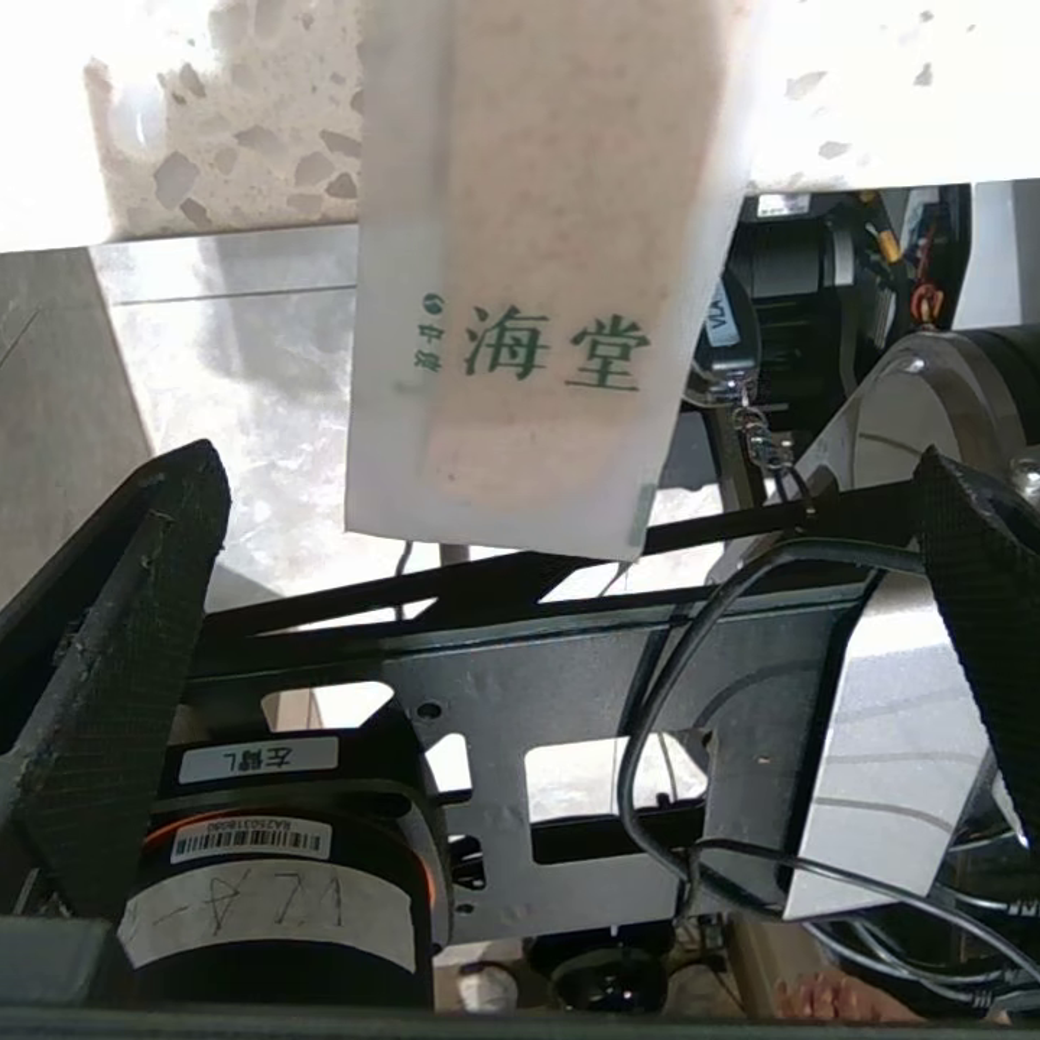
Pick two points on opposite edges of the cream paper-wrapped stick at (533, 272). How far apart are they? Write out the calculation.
True size ≈ 3.8 cm
Endpoints: (362, 265), (714, 280)
Apparent size = sqrt((714 - 362)^2 + (280 - 265)^2) = 352 px
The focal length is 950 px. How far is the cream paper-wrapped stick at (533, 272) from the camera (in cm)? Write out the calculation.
Depth = focal length * true size / apparent size = 950 * 3.8 / 352 = 10.3 cm
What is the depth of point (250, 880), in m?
0.220
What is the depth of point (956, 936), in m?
0.357
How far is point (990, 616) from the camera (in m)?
0.104
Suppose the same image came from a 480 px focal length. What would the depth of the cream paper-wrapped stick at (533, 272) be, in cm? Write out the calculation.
Depth = focal length * true size / apparent size = 480 * 3.8 / 352 = 5.2 cm
